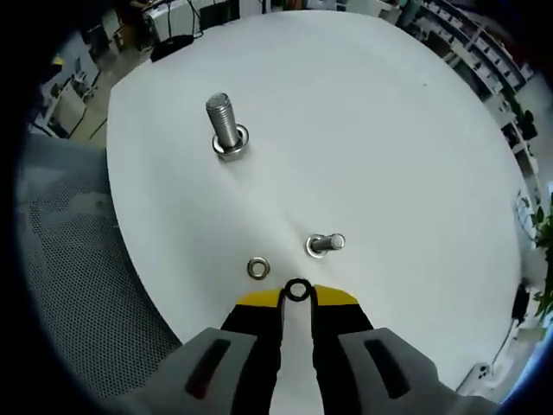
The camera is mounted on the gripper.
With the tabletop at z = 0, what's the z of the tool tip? I'd estimate 0.9 in.
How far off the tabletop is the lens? It's 6.3 in up.
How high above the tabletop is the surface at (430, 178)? It's 0.0 in up.
